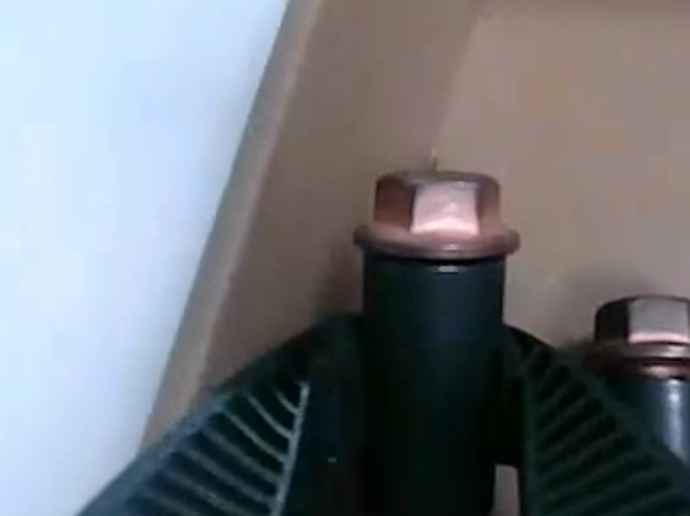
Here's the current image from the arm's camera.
- What depth would a depth sensor at the camera report for the open brown cardboard box @ (325, 160)? I need it in inches. Roughly is fine.
- about 6 in
- Tell me how far into the scene the spot at (152, 186) sits, measured from the camera. I need it in inches. Roughly is fine.
- about 8 in
- Is the gap between the camera and the spot at (103, 230) smaller than 4 in? Write 1 for yes and 0 for no.
- 0
- Please report the distance between the lens and the spot at (537, 43). I need it in inches. Roughly is fine.
- about 8 in
- I'm trying to figure out if the spot at (634, 331) or the spot at (7, 51) is closer to the camera. Which?
- the spot at (634, 331)
